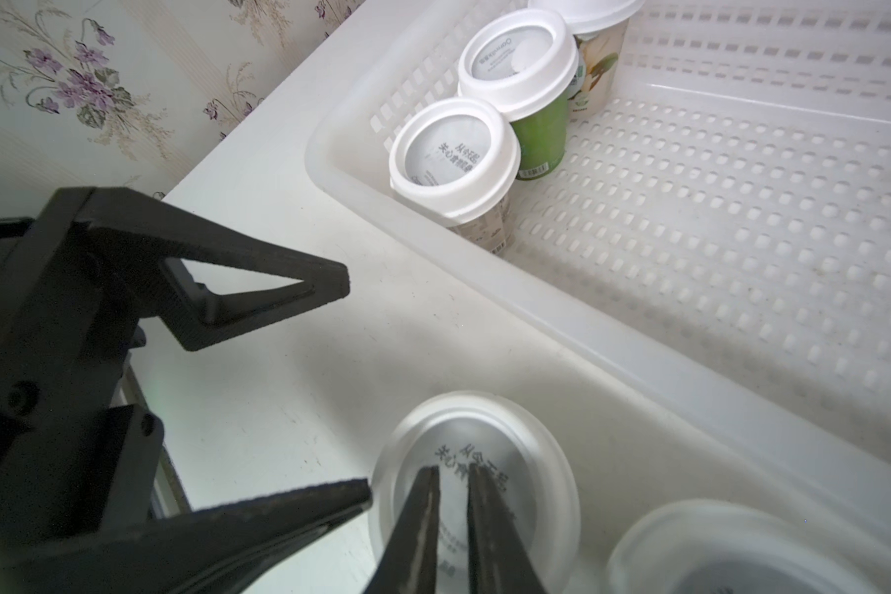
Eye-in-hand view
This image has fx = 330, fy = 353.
what move, relative to the hand itself, reaches the yogurt cup at <454, 151>
No need to be exact.
=> 0 inches to the right, 3 inches up, 5 inches forward
How deep is the white basket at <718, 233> relative to the fingertips, in the gripper's pointing direction? No need to be exact.
=> about 5 inches
Calculate the gripper-frame translation, excluding approach, that aligns the gripper with the white basket. No need to be exact.
=> 6 inches to the right, 1 inch up
To get the tool pointing straight at the green-bodied cup at <540, 128>, which way do I go and by how much? No need to be exact.
=> 2 inches to the right, 3 inches up
